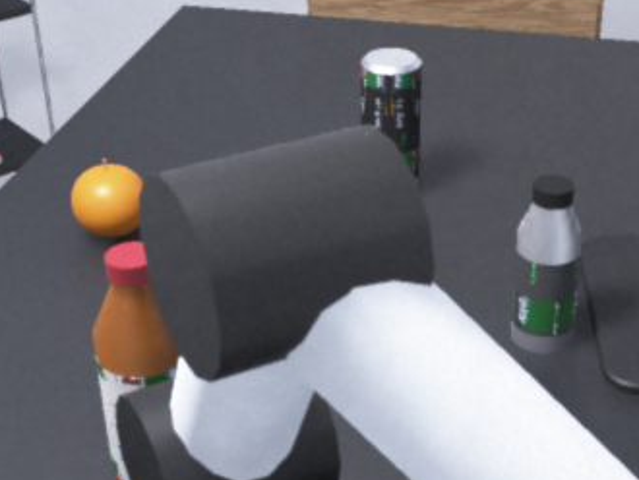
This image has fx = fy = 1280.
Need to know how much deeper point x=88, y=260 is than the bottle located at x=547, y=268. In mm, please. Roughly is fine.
176 millimetres
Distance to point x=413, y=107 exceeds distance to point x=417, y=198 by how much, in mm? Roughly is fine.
637 millimetres
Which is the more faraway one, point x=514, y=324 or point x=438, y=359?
point x=514, y=324
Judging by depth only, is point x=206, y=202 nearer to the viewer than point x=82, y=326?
yes
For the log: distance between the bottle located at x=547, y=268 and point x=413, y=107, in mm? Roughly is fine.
258 millimetres
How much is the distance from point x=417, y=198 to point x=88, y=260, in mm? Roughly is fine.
655 millimetres
